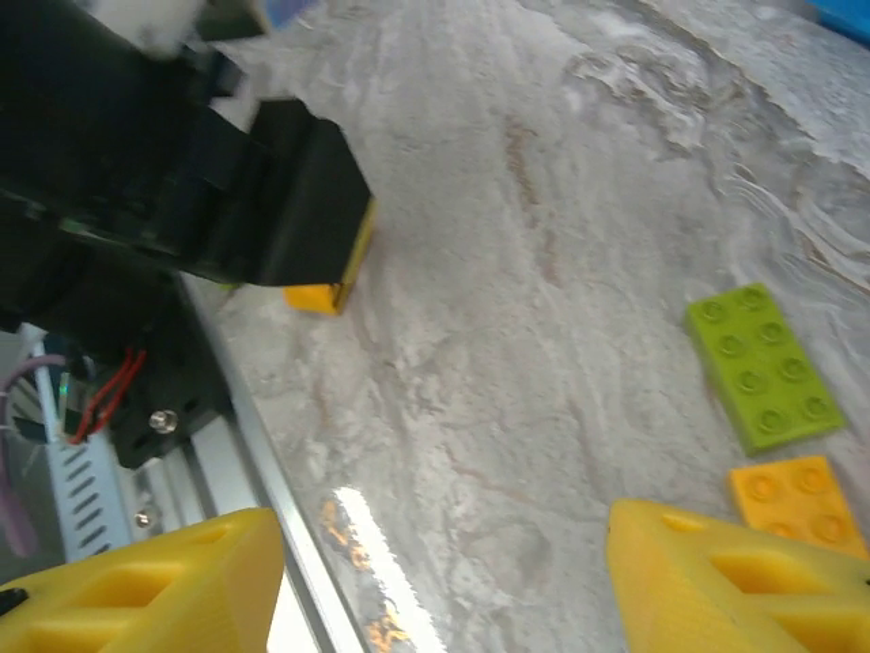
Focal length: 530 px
[INFO] the orange brick @ (793, 499) lateral position vs fingertips (cm): 12 to the right
[INFO] gripper advance to level with the orange brick @ (793, 499) (cm): 7
[INFO] fingertip-to-small green brick @ (771, 391) distance (cm): 17
